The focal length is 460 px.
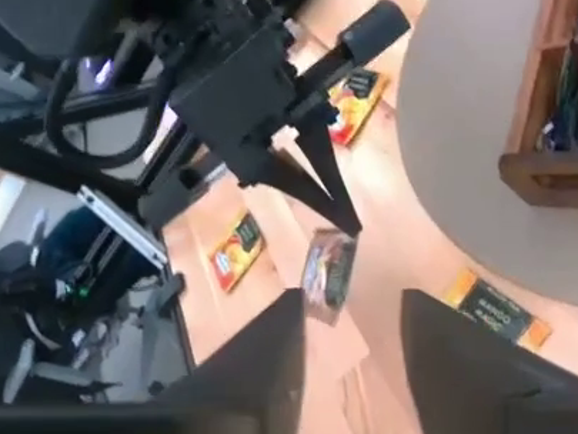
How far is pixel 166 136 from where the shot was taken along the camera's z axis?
2.290 ft

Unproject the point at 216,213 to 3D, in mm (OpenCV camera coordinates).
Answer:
(-88, -4, 571)

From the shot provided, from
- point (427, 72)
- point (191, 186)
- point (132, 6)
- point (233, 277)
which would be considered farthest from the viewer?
point (233, 277)

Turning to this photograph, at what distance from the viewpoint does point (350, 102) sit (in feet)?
1.450

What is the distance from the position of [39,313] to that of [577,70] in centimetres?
79.2

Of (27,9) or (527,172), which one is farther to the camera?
(527,172)

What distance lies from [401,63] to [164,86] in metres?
0.247

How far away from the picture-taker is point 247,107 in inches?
8.50

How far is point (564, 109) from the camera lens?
0.798 ft

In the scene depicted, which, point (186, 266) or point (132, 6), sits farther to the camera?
point (186, 266)

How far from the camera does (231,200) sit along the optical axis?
1.811ft

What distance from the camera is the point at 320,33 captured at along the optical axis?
1.734 ft

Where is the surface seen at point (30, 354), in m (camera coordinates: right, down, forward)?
(-0.827, 0.443, 1.509)

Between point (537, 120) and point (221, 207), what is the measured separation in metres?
0.379

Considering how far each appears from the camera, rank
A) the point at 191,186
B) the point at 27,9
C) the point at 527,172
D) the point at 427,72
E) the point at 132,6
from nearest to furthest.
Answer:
the point at 27,9
the point at 132,6
the point at 527,172
the point at 191,186
the point at 427,72

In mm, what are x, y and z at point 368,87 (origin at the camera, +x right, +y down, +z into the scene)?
(75, -120, 432)

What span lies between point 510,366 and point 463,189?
0.915 feet

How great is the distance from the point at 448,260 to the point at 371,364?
3.75 inches

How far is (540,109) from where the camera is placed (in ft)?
0.863

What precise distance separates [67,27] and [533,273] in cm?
27.1

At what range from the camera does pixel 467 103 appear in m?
0.347

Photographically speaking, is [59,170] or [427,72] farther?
[59,170]

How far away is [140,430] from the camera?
0.114 ft
